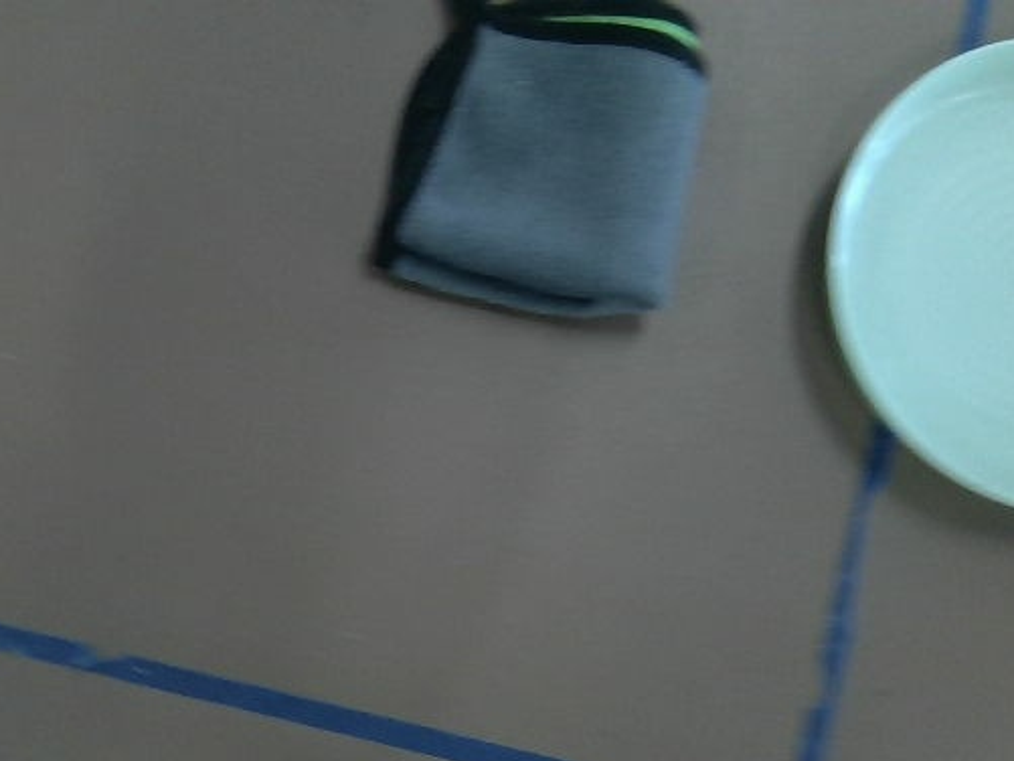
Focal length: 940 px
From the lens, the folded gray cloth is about 37.0cm away.
